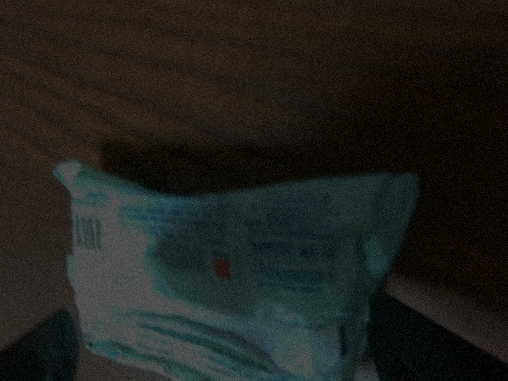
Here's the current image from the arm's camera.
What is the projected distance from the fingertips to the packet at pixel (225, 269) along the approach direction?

1.5 cm

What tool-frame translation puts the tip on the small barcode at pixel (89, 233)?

4.3 cm to the left, 0.8 cm up and 3.8 cm forward

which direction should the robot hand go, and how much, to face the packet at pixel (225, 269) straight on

0.4 cm to the right and 1.0 cm up

